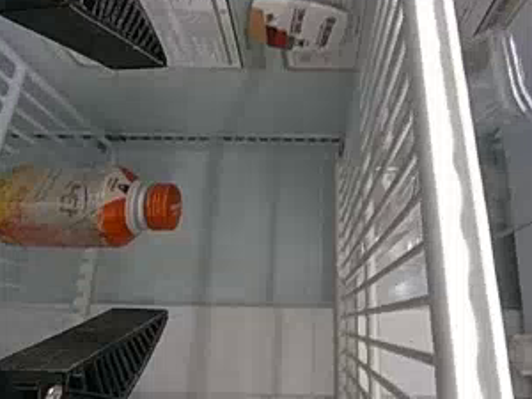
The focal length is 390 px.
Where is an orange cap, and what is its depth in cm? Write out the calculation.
Location: (164, 204)
Endpoints: (162, 183), (162, 229)
Apparent size = 229 − 183 = 46 px
Actual size ≈ 3.6 cm
Distance = focal length × actual size / apparent size = 390 × 3.6 / 46 = 30.5 cm
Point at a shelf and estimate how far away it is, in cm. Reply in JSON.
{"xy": [458, 187], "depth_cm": 9.9}
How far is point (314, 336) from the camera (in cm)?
39.9
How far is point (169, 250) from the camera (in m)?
0.447
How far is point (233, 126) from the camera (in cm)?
43.1
